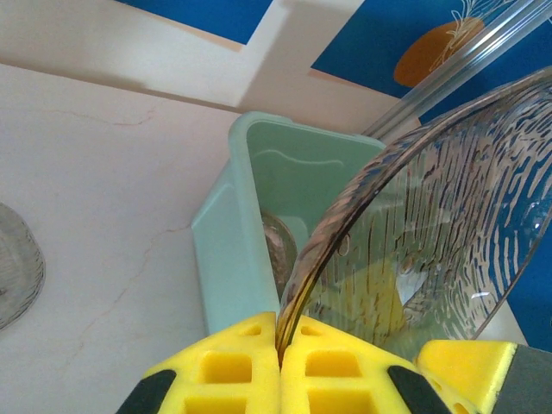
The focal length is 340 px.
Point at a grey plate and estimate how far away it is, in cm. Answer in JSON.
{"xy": [21, 260], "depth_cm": 33.9}
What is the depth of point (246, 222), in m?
0.278
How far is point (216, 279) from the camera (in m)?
0.376
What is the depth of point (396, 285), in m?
0.147
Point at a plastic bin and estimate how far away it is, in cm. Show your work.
Pixel: (288, 168)
Opposite edges: (202, 299), (313, 128)
Apparent span = sqrt((313 - 202)**2 + (299 - 128)**2) = 204 px
True span ~ 24.1 cm
Distance from the camera = focal length * true span / apparent span = 340 * 24.1 / 204 = 40.2 cm
